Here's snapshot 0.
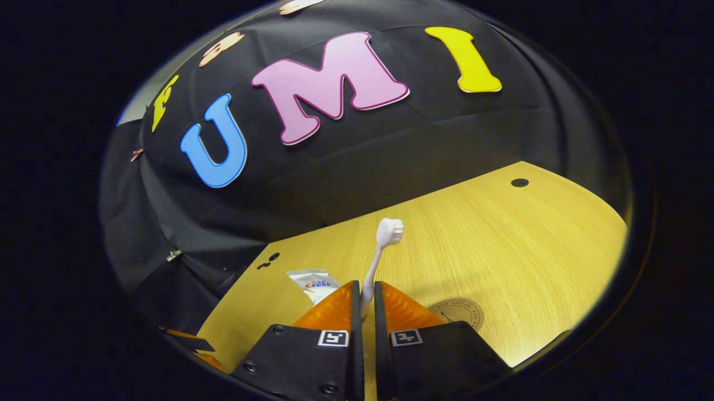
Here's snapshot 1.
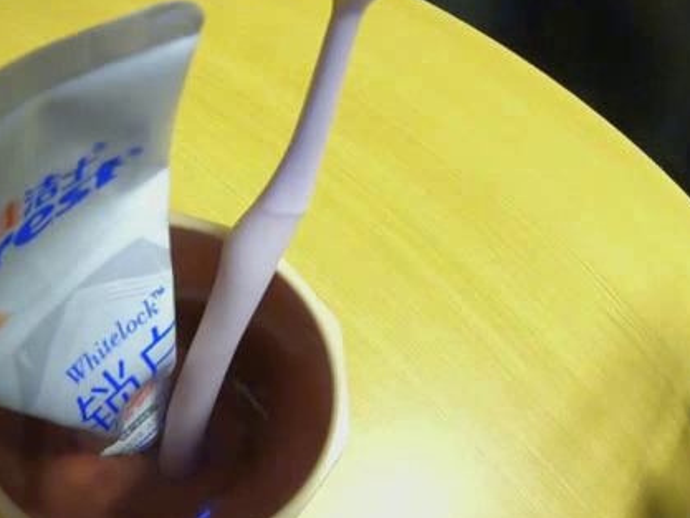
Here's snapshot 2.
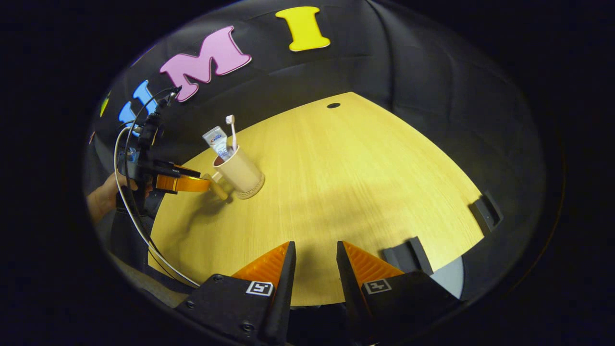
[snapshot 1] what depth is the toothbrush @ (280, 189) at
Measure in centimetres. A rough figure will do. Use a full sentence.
Relative to the camera, the toothbrush @ (280, 189) sits at a depth of 10 centimeters.

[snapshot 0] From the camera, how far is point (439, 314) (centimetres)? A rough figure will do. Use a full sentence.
Along the camera's viewing axis, point (439, 314) is 18 centimeters out.

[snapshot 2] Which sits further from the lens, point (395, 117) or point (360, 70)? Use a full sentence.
Between point (360, 70) and point (395, 117), the more distant from the lens is point (360, 70).

